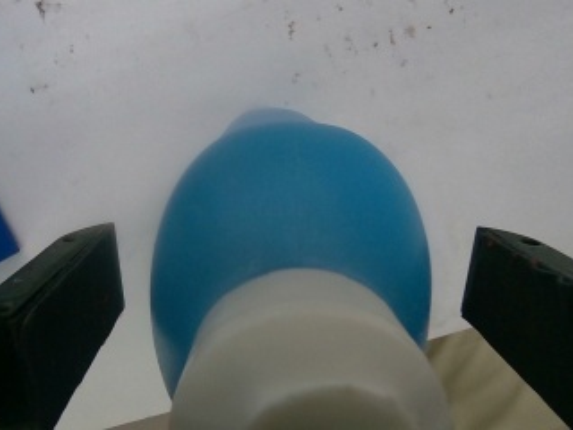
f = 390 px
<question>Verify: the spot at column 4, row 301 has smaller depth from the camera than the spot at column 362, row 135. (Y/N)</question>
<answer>Y</answer>
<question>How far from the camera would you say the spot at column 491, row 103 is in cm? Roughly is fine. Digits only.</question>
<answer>23</answer>
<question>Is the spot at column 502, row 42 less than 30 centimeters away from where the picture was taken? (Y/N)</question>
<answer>Y</answer>
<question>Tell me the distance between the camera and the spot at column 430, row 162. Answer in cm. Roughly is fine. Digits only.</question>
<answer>24</answer>
